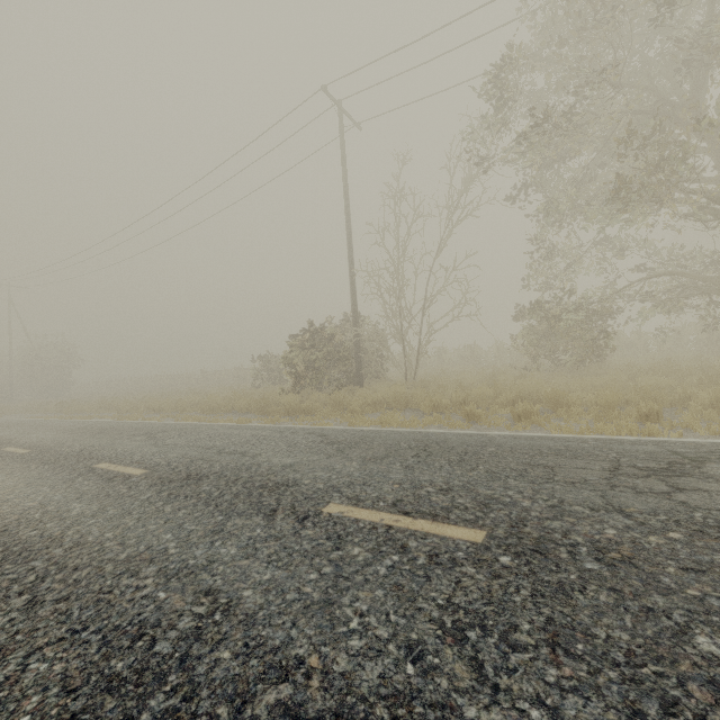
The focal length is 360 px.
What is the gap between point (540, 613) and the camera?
1.91 metres

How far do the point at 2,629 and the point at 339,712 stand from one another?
232cm

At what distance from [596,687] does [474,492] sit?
2.04 metres

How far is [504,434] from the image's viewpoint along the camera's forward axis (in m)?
5.90

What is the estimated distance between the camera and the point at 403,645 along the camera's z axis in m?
1.80

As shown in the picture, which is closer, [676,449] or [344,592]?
[344,592]

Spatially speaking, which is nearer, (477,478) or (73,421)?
(477,478)

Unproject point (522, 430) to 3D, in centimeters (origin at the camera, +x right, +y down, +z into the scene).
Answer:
(303, 131, 671)

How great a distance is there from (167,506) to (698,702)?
4287 millimetres

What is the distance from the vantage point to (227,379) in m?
30.0

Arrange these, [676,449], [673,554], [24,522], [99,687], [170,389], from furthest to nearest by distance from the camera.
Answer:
[170,389] > [676,449] > [24,522] > [673,554] > [99,687]

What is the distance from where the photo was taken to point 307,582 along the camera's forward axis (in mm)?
2383

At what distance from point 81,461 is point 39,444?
367cm

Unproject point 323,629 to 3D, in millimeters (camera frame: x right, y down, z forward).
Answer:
(-199, 1469, 1963)

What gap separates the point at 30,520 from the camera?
4.00 m

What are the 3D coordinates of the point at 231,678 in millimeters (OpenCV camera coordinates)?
(-618, 1531, 1729)

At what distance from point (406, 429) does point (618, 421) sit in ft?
12.3

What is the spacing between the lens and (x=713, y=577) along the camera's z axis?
6.65 feet

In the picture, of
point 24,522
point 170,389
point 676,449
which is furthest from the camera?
point 170,389

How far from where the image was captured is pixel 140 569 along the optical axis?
9.04 feet

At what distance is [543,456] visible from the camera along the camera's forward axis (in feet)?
14.7

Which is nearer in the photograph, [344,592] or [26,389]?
[344,592]
